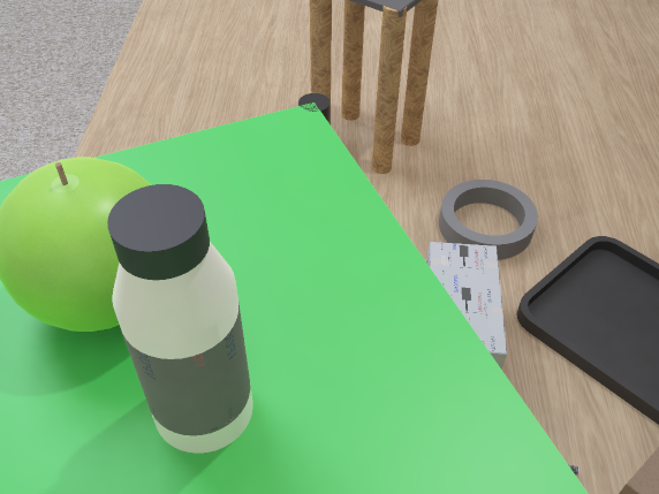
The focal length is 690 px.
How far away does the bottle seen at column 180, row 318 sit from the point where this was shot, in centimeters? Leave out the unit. 22.1
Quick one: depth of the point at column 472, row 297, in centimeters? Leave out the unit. 61.0
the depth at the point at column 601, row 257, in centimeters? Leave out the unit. 74.5
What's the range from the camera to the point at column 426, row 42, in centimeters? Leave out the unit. 77.5
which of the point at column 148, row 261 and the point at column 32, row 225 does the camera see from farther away point at column 32, row 225
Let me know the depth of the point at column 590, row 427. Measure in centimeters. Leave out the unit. 61.0
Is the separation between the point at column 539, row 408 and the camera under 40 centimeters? no
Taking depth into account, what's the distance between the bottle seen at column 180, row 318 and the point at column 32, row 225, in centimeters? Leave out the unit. 9.6
